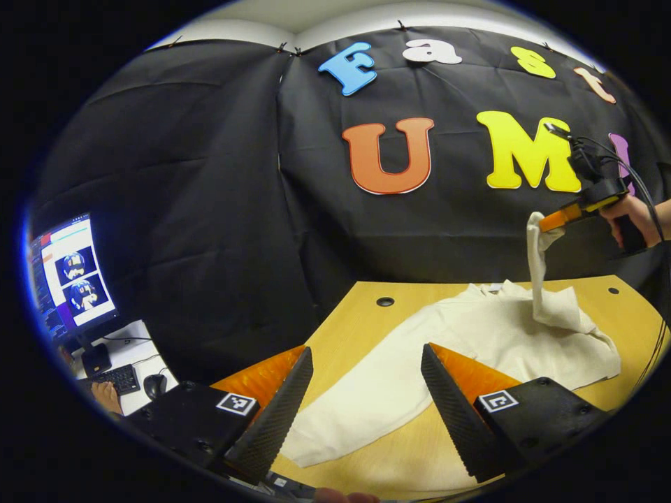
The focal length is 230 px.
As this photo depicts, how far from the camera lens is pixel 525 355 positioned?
24.6 centimetres

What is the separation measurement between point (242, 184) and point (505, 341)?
0.893 metres

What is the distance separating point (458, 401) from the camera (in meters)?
0.064

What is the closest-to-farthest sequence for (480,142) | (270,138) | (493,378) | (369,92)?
(493,378)
(480,142)
(369,92)
(270,138)

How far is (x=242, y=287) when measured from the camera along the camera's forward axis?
2.443 feet

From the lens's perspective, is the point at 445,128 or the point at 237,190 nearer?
the point at 445,128

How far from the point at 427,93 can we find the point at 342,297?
95.2 cm

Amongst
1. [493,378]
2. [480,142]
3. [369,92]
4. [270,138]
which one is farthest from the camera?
[270,138]

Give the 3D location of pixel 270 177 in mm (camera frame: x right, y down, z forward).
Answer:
(-250, -306, 765)

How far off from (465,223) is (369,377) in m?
0.564

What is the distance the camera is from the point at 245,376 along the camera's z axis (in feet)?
0.308

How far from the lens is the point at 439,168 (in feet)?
1.959

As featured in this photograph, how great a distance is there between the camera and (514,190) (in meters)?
0.488

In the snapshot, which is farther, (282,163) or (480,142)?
(282,163)

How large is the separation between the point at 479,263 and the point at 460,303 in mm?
211

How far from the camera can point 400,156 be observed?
649mm

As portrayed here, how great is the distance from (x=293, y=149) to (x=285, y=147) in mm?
42

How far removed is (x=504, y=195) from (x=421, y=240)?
1.060 feet

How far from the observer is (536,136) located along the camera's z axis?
0.382 meters

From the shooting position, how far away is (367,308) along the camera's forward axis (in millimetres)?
582

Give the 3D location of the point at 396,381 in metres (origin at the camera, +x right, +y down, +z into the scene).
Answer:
(0.091, 0.244, 0.299)

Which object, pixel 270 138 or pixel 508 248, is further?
pixel 270 138

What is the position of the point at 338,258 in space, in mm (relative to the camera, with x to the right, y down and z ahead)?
(11, 29, 855)
